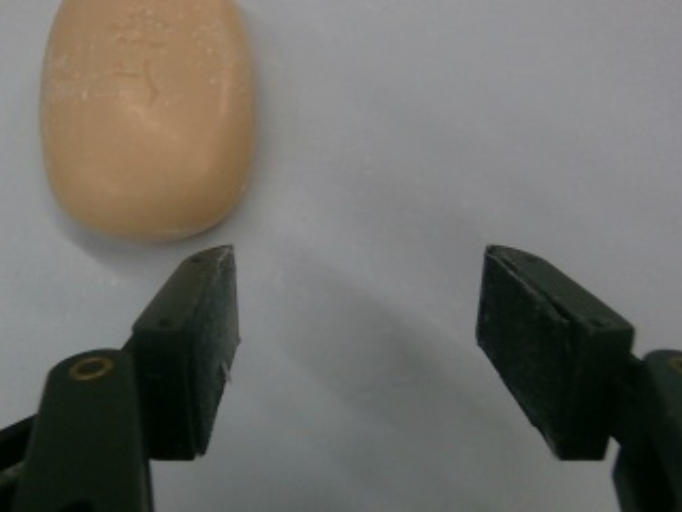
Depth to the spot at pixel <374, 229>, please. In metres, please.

I'd estimate 0.138 metres.

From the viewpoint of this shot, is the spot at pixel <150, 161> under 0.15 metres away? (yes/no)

Yes.

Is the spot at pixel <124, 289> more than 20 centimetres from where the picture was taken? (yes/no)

No.

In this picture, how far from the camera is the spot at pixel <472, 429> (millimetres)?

Depth: 123 millimetres.

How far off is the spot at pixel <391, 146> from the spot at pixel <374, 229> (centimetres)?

I get 2.9 centimetres.

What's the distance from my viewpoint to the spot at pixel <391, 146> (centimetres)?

It's roughly 14.8 centimetres from the lens.

